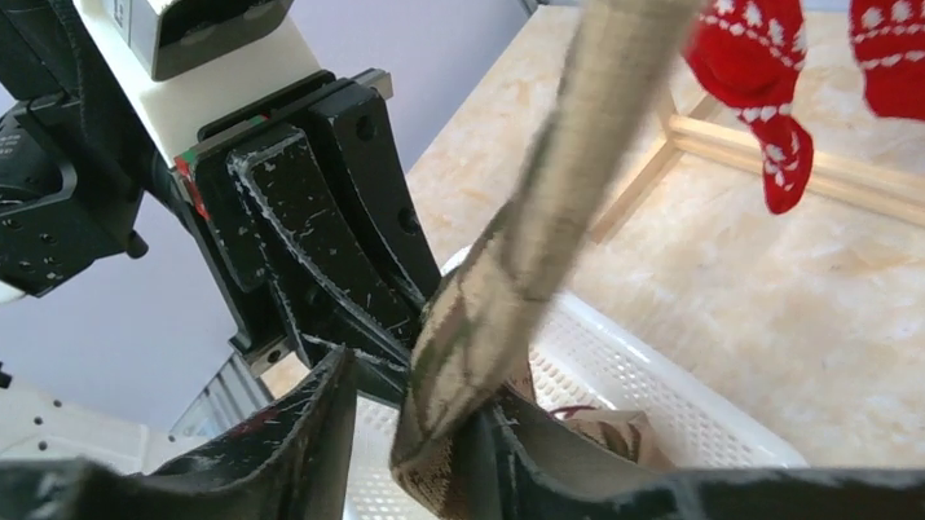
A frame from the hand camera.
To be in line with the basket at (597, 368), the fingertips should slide 15.2 centimeters to the right.
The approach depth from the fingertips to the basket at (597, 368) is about 16.4 centimeters.
